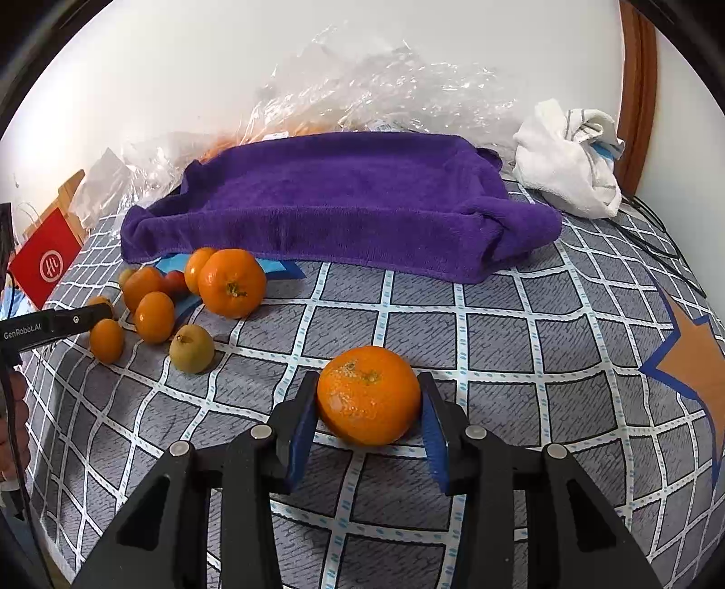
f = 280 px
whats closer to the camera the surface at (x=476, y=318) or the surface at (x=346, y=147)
Closer: the surface at (x=476, y=318)
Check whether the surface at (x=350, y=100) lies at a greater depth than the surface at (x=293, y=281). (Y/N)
Y
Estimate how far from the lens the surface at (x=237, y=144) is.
Looks like 39 centimeters.
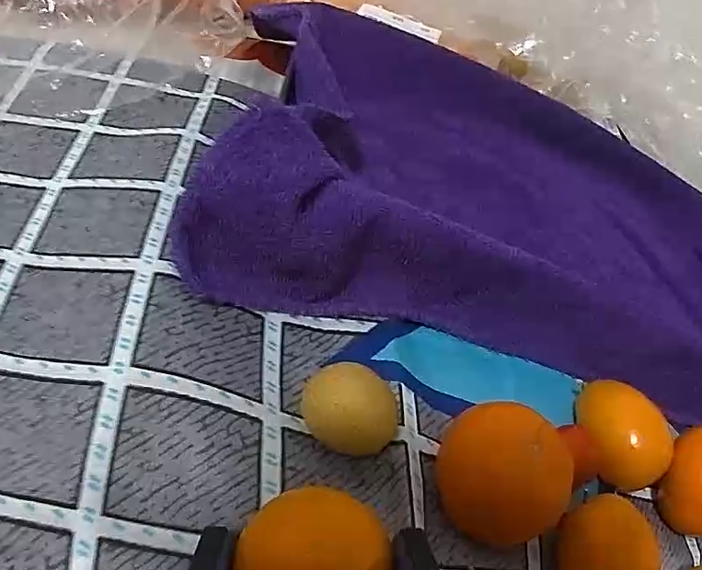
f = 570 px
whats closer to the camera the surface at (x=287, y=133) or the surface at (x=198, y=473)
Closer: the surface at (x=198, y=473)
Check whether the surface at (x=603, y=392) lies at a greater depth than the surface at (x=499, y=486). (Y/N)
Y
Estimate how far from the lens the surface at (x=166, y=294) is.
Looks like 16 centimeters.
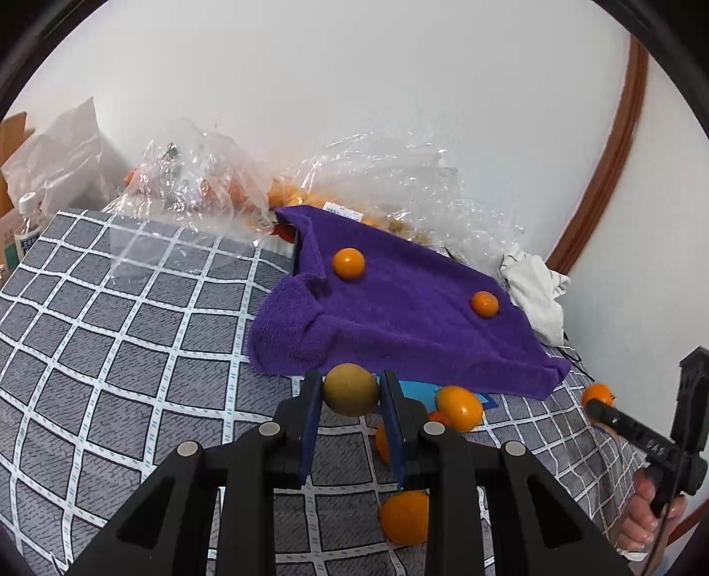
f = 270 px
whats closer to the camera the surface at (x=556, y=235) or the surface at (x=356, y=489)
Closer: the surface at (x=356, y=489)
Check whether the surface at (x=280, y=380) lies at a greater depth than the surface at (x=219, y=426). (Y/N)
Y
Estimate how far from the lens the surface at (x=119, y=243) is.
Looks like 18 centimeters.
